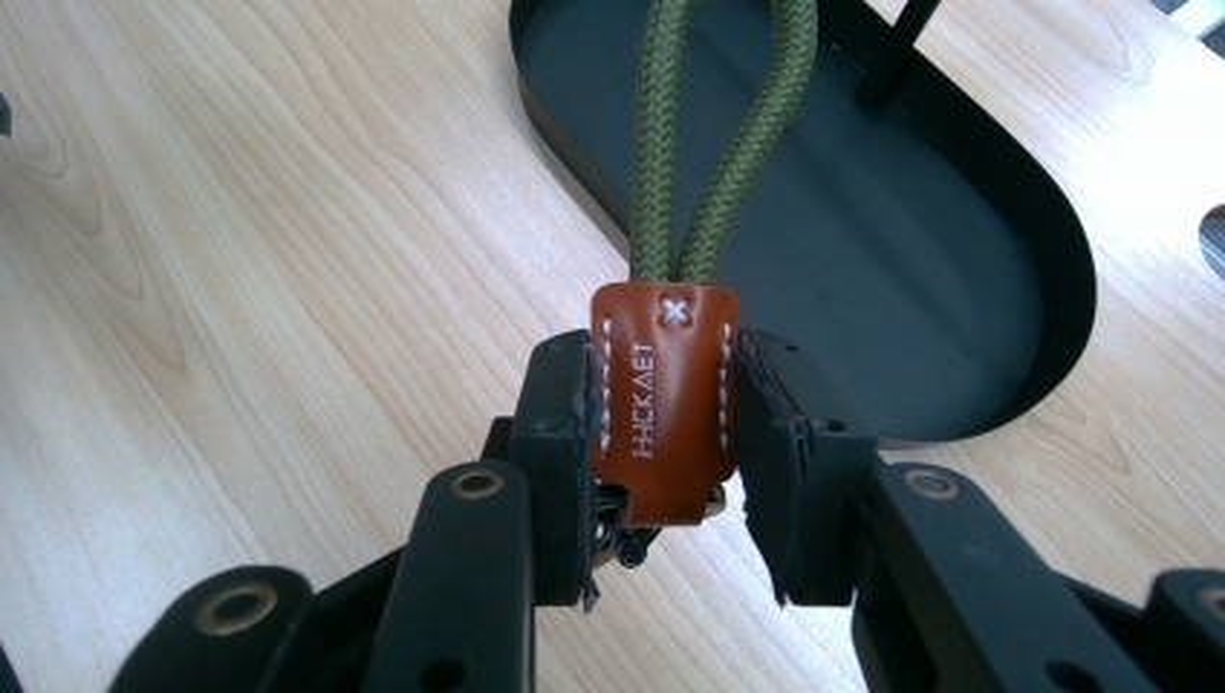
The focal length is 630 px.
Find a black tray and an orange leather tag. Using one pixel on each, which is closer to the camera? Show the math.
Black tray: pixel (908, 261), depth ~ 28.3 cm
Orange leather tag: pixel (665, 324), depth ~ 9.7 cm
Comparison: 9.7 < 28.3
Closer to the camera: orange leather tag
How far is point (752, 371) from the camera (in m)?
0.09
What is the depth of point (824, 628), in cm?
23.8
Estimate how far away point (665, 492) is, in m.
0.10
